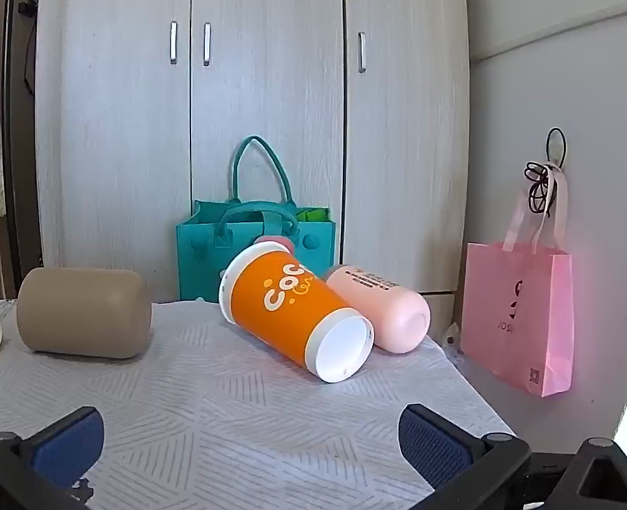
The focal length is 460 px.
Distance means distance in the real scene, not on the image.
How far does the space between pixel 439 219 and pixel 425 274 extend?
144 millimetres

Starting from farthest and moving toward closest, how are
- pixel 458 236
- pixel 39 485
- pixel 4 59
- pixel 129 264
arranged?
pixel 458 236, pixel 129 264, pixel 4 59, pixel 39 485

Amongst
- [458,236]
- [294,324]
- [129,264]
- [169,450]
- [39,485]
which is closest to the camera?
[39,485]

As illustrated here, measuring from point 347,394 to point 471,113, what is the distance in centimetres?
103.9

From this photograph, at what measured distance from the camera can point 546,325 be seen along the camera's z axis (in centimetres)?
74.4

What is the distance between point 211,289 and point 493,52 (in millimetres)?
895

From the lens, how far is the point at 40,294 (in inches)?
12.90

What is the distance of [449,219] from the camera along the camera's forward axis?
117.5 centimetres

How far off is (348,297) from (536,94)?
76.2cm

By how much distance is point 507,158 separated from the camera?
1.02 meters

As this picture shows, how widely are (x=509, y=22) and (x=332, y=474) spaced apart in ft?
3.59

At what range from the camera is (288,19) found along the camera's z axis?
0.96m

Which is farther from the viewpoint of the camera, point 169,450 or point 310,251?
point 310,251

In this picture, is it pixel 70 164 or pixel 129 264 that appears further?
pixel 129 264

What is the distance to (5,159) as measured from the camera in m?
0.66

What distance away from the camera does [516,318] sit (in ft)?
2.80

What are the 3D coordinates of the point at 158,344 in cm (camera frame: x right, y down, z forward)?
(-13.7, 7.9, 39.2)

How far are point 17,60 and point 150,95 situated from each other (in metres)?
0.51

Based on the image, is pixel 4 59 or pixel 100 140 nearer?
pixel 4 59

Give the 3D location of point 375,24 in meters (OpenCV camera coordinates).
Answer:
(0.163, -0.553, 1.013)

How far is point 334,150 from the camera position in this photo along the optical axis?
1051 mm

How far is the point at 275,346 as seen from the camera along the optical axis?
0.38 m

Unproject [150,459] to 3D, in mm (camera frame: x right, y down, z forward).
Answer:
(-92, 117, 237)
